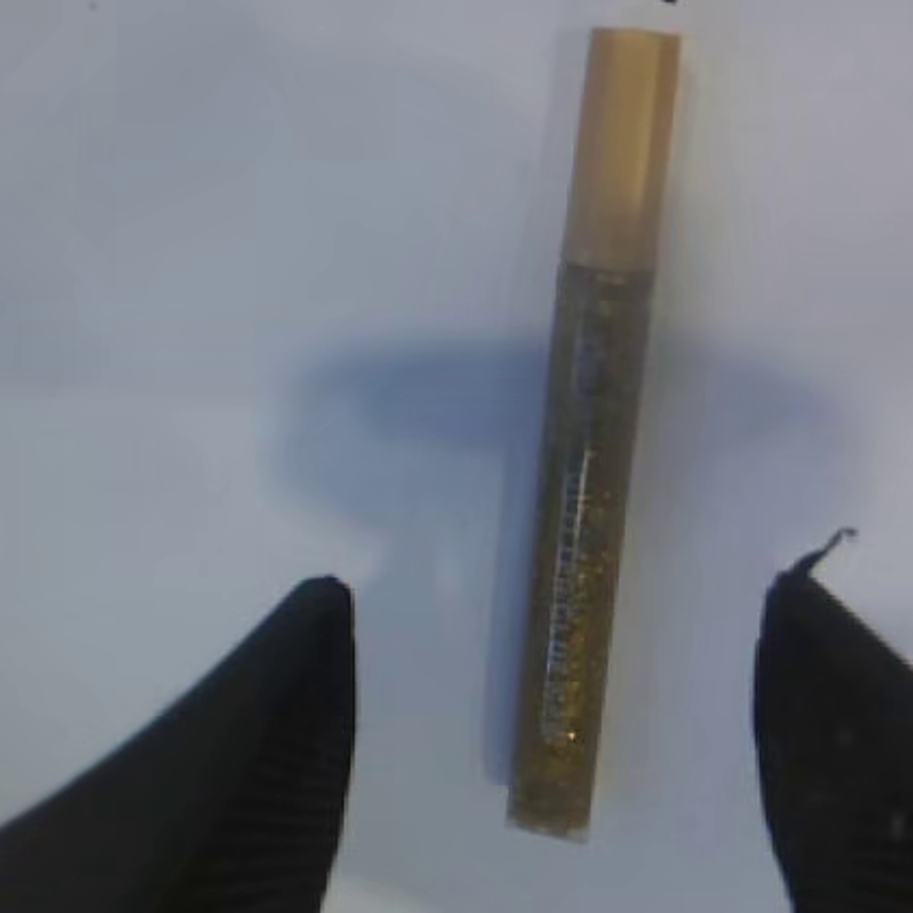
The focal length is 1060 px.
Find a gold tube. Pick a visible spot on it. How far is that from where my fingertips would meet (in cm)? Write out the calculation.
Where the fingertips would meet: at (553, 648), depth: about 12.0 cm
Gold tube: at (630, 74), depth: about 14.0 cm
Ahead = object depth - fingertip depth = 14.0 - 12.0 = 2.0 cm
Right of the fingertips: about 1.1 cm
Down from the fingertips: about -7.0 cm
Total distance = sqrt(ahead^2 + right^2 + down^2) = sqrt(2.0^2 + 1.1^2 + (-7.0)^2) = 7.4 cm
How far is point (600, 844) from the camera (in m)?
0.187
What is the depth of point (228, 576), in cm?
18.6
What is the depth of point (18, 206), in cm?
17.4
